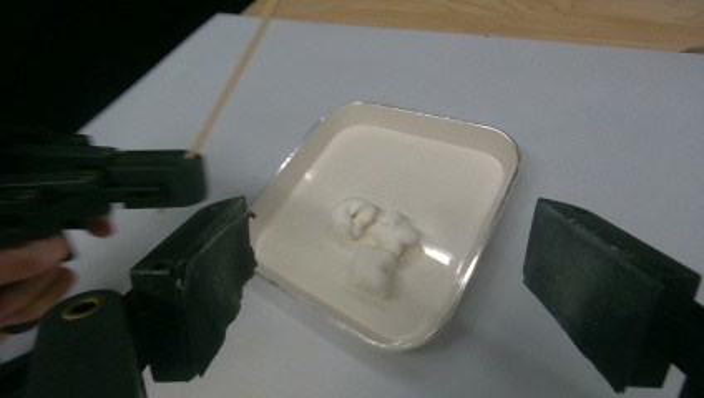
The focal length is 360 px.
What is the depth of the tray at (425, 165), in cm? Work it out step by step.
Actual size: about 14.9 cm
Edges: (325, 313), (424, 115)
Size in pixels = sqrt((424 - 325)^2 + (313 - 115)^2) = 221 px
Distance = focal length * actual size / size in pixels = 360 * 14.9 / 221 = 24.3 cm
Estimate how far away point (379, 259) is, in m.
0.202
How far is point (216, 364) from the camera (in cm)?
21.0
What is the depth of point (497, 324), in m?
0.179
